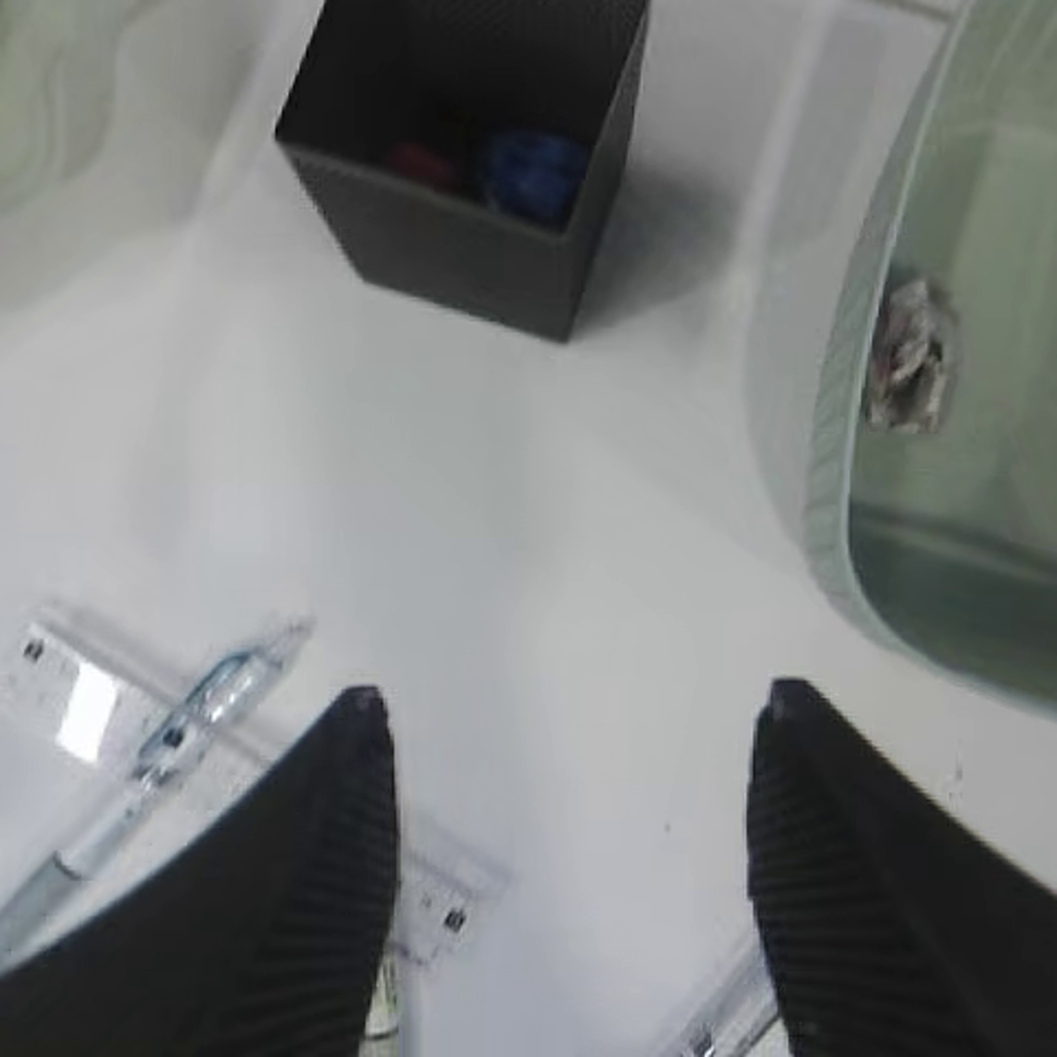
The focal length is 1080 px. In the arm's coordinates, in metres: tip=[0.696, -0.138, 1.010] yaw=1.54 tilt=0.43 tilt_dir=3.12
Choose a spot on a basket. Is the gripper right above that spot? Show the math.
Basket: pixel (820, 503)
Going straight down, the gripper lands at: (558, 571)
Error right in the image ≈ 0.068 m
Error up in the image ≈ 0.021 m
Image right, in the arm's axes = (cos(yaw), sin(yaw)) = (cos(1.54), sin(1.54)) = (0.031, 1.000)
Image up, in the arm's axes = (-sin(yaw), cos(yaw)) = (-1.000, 0.031)
Move = error right × image right + error up × image up = 0.068 × (0.031, 1.000) + 0.021 × (-1.000, 0.031) = (-0.019, 0.069) m
Target = tip + move = (0.696, -0.138) + (-0.019, 0.069) = (0.677, -0.069) m
Length of the move = √((-0.019)² + 0.069²) = 0.072 m
Lined up (within 0.02 m)? 0.072 ≥ 0.02, so no
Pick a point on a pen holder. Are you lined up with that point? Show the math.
Pen holder: pixel (445, 219)
Going straight down, the gripper lands at: (558, 571)
Error right in the image ≈ -0.027 m
Error up in the image ≈ 0.091 m
Image right, in the arm's axes = (cos(yaw), sin(yaw)) = (cos(1.54), sin(1.54)) = (0.031, 1.000)
Image up, in the arm's axes = (-sin(yaw), cos(yaw)) = (-1.000, 0.031)
Move = error right × image right + error up × image up = -0.027 × (0.031, 1.000) + 0.091 × (-1.000, 0.031) = (-0.092, -0.024) m
Target = tip + move = (0.696, -0.138) + (-0.092, -0.024) = (0.604, -0.162) m
Length of the move = √((-0.092)² + (-0.024)²) = 0.095 m
Lined up (within 0.02 m)? 0.095 ≥ 0.02, so no
